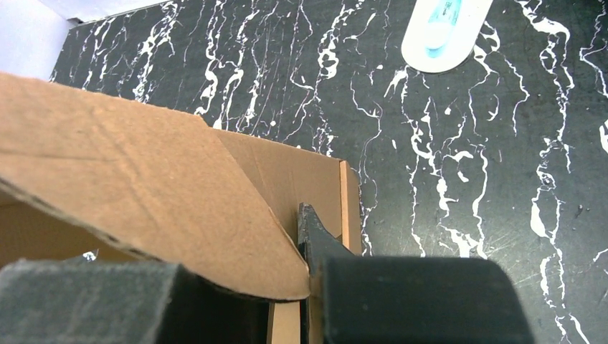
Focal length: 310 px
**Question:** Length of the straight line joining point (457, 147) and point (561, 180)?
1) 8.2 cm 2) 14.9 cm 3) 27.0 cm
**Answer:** 1) 8.2 cm

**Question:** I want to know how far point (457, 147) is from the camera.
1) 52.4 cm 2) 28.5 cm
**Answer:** 2) 28.5 cm

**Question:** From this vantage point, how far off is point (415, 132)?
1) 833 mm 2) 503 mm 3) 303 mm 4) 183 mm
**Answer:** 3) 303 mm

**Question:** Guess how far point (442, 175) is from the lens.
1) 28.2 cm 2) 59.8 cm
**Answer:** 1) 28.2 cm

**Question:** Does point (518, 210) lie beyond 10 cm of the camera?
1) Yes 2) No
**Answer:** 1) Yes

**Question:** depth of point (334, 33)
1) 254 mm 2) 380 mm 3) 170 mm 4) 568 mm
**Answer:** 2) 380 mm

